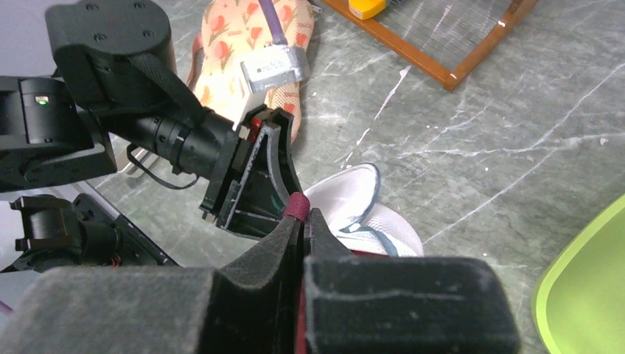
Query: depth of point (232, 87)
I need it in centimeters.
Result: 47.5 cm
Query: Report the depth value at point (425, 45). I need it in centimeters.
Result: 46.2 cm
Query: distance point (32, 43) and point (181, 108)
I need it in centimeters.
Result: 48.4 cm
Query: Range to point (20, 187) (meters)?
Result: 0.240 m
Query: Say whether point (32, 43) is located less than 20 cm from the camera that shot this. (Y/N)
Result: N
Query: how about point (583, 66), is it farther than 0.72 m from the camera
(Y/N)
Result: N
